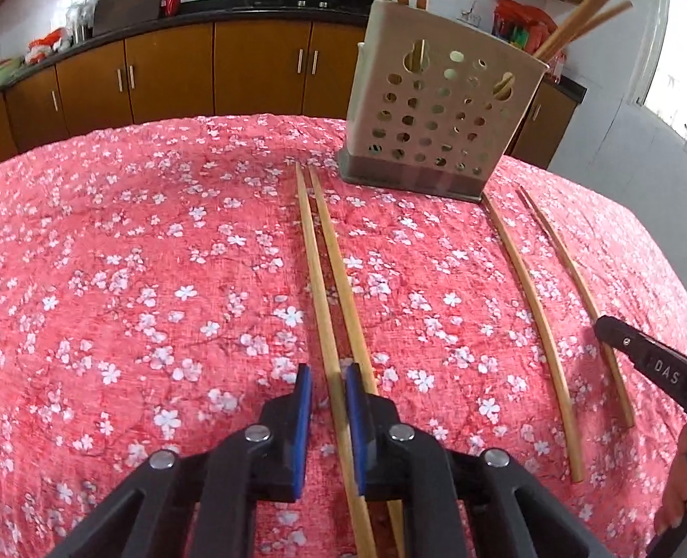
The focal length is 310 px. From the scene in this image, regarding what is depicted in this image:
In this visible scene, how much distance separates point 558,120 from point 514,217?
1729 millimetres

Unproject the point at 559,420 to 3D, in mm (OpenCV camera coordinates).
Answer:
(118, 73, 125)

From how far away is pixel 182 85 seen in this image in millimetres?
928

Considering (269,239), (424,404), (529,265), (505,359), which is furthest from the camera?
(529,265)

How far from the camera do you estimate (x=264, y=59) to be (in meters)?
0.946

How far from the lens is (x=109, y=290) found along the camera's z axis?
13.0 centimetres

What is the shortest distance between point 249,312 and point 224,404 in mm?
45

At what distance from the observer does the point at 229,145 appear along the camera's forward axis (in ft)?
0.792

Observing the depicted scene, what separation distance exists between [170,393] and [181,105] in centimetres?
130.6

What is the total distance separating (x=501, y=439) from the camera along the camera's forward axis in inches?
4.53

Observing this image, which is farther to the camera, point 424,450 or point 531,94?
point 531,94

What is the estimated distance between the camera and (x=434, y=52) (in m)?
0.148

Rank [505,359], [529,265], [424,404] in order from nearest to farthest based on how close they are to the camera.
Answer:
[424,404], [505,359], [529,265]

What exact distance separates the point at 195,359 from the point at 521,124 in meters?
1.806

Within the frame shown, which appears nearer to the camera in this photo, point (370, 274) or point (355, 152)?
point (370, 274)

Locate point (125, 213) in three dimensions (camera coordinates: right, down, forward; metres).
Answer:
(-0.146, -0.047, 0.170)

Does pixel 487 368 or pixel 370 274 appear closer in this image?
pixel 487 368

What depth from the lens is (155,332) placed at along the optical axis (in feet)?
0.399

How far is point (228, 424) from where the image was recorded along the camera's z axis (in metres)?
0.103

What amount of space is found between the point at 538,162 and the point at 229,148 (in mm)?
1911

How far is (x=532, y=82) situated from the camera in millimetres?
157

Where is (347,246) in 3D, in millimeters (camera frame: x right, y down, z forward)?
(2, -18, 178)
